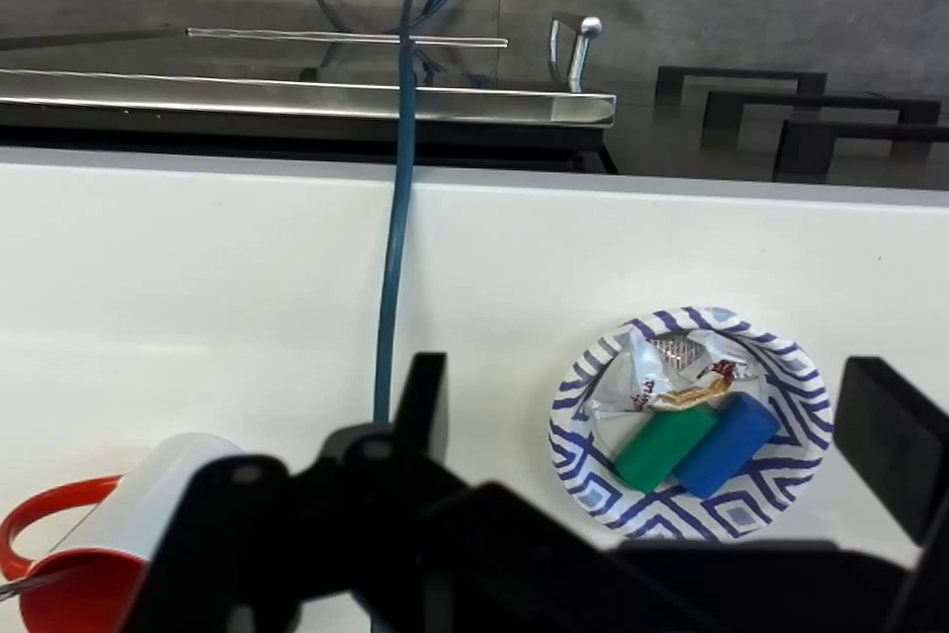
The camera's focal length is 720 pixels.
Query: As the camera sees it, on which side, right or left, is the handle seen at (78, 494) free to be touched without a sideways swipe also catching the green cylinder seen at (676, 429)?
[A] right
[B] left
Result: [B]
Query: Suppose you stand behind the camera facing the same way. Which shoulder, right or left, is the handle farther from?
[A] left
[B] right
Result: [B]
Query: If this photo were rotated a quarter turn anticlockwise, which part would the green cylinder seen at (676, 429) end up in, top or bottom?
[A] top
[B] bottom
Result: [A]
